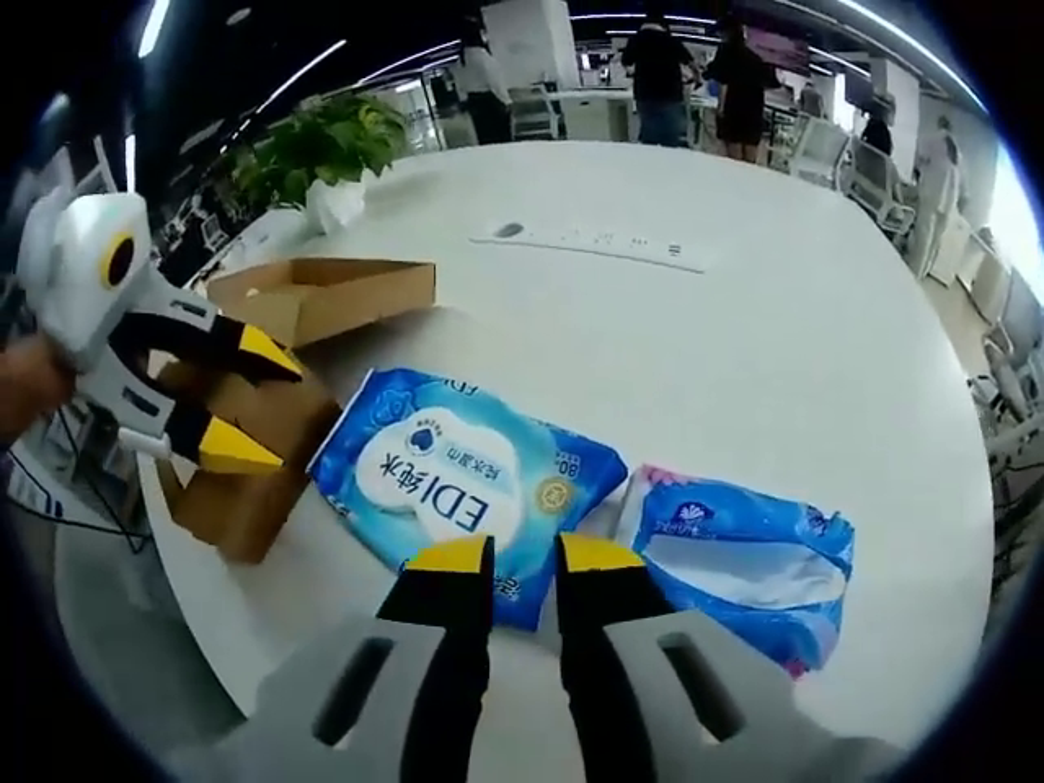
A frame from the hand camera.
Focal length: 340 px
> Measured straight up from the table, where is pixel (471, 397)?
Relative to the table, the height of pixel (471, 397) is 0.036 m.
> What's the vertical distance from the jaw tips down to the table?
The fingertips are 0.063 m off the table.
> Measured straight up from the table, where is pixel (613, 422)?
Measured up from the table, pixel (613, 422) is at 0.000 m.
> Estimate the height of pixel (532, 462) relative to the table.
Relative to the table, the height of pixel (532, 462) is 0.037 m.
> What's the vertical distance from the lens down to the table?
The camera is 0.197 m above the table.
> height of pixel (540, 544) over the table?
Pixel (540, 544) is 0.036 m above the table.
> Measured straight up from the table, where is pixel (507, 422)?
Pixel (507, 422) is 0.037 m above the table.
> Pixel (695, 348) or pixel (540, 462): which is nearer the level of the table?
Of pixel (695, 348) and pixel (540, 462), pixel (695, 348) is lower.
